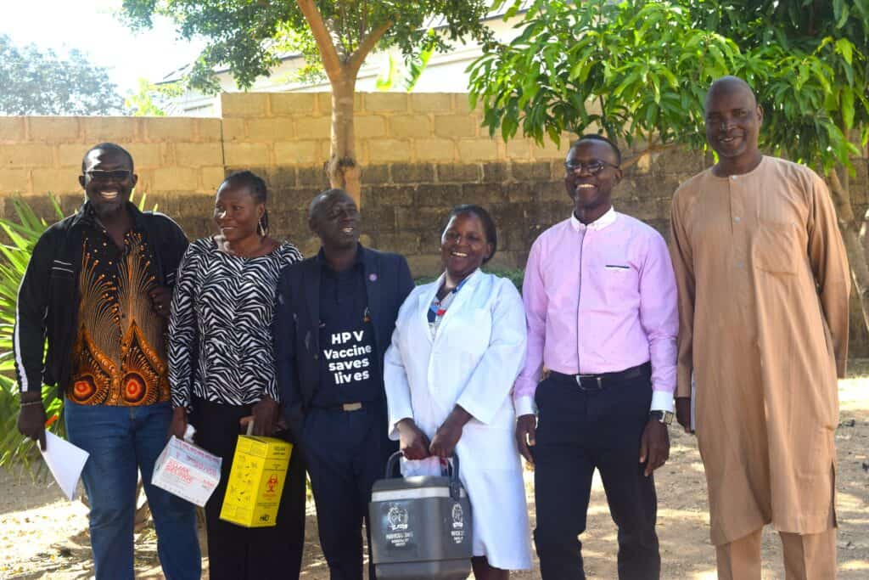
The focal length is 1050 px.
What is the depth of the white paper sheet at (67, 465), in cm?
374.8
